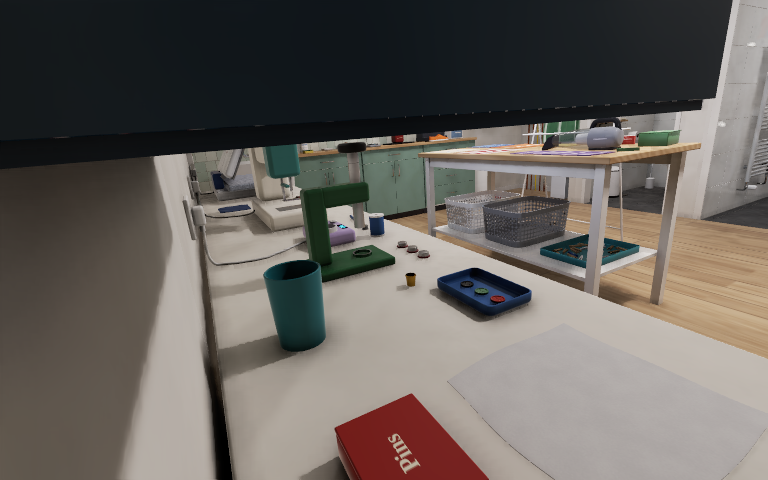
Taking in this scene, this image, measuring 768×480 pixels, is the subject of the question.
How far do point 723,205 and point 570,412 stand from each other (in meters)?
4.600

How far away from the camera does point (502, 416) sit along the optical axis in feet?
1.078

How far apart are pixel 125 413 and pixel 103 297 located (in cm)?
4.0

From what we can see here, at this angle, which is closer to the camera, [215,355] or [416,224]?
[215,355]

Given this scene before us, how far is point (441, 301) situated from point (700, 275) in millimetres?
2580

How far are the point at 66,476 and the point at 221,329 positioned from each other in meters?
0.490

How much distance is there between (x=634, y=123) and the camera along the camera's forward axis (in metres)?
4.737

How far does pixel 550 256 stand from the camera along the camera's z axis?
1.935 meters

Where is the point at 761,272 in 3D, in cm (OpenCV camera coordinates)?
(237.7, 20.5, 224.7)

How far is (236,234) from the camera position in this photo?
1.078 metres

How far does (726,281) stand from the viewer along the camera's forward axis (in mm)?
2167

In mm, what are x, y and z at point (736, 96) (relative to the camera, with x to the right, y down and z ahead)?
(3163, -1288, 3202)

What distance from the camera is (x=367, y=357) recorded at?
0.433 metres

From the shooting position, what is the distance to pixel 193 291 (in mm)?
495

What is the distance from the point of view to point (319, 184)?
3783 millimetres

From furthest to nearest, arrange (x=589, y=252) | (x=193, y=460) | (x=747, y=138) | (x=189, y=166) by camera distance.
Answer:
(x=747, y=138) → (x=189, y=166) → (x=589, y=252) → (x=193, y=460)

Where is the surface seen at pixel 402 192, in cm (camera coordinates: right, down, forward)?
(22.2, -56.9, 427.6)

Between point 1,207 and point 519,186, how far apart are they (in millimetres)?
6231

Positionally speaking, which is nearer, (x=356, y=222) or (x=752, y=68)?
(x=356, y=222)

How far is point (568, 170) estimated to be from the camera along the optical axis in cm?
163.3

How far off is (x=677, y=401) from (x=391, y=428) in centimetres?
26.9

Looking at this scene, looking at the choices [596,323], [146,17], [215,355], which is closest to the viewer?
[146,17]

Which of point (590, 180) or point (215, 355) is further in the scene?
point (590, 180)
